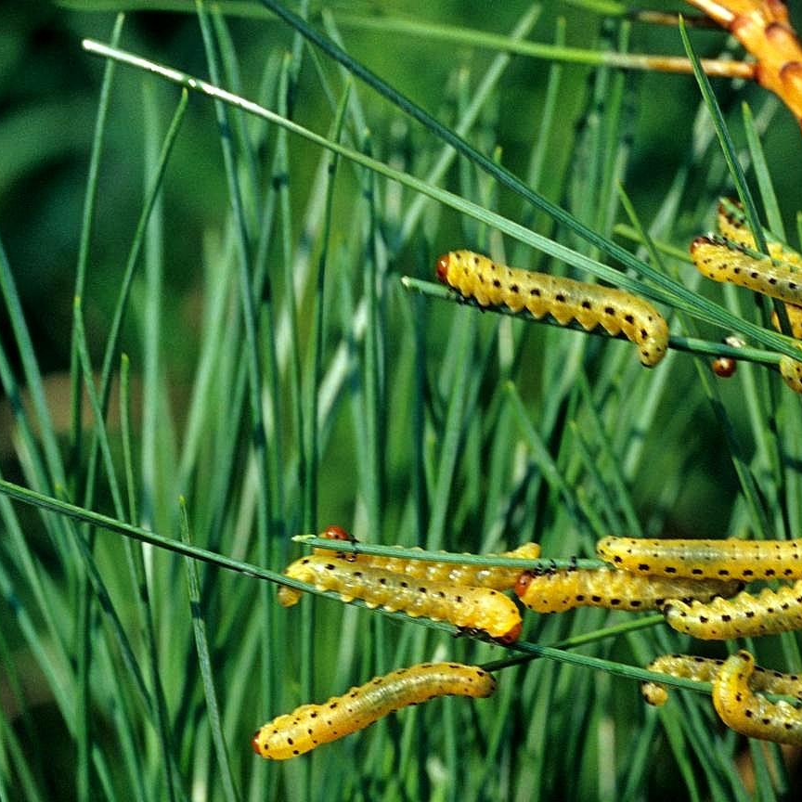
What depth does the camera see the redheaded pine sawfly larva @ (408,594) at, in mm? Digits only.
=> 195
